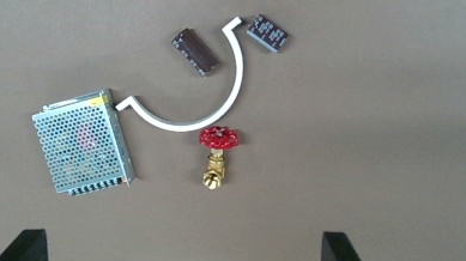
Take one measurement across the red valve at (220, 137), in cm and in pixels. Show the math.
Real span: about 4.9 cm
Endpoints: (199, 137), (237, 137)
Apparent span = 237 - 199 = 38 px
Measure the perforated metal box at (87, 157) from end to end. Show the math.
Real span: about 12.4 cm
Endpoints: (69, 100), (97, 189)
Apparent span = sqrt((97 - 69)^2 + (189 - 100)^2) = 93 px
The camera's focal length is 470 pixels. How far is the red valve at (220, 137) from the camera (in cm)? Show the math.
Depth = focal length * real span / apparent span = 470 * 4.9 / 38 = 60.6 cm
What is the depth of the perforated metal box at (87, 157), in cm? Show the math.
Depth = focal length * real span / apparent span = 470 * 12.4 / 93 = 62.7 cm
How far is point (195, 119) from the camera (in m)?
0.62
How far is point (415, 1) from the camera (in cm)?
58.6
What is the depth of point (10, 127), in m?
0.64
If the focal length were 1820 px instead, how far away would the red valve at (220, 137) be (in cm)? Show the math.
Depth = focal length * real span / apparent span = 1820 * 4.9 / 38 = 234.7 cm
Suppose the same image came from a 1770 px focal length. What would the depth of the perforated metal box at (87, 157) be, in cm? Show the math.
Depth = focal length * real span / apparent span = 1770 * 12.4 / 93 = 236.0 cm
